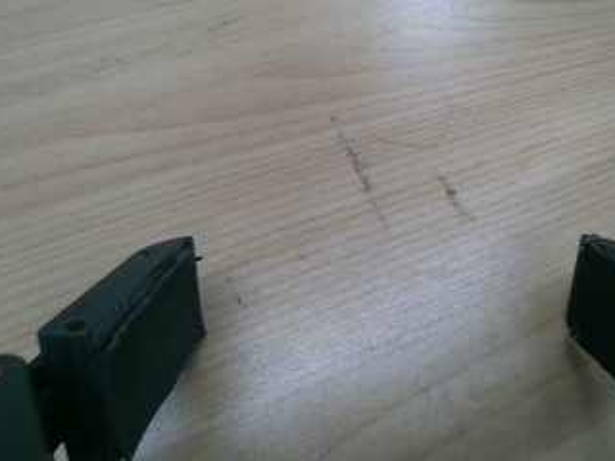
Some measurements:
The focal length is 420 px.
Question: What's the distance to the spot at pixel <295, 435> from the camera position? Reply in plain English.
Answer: 9.2 centimetres, roughly.

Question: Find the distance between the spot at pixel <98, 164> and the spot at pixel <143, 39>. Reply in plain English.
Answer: Somewhere around 5.4 centimetres.

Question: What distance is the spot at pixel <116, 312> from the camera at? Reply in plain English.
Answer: It's 6.4 centimetres away.

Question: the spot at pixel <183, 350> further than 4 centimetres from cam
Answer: yes

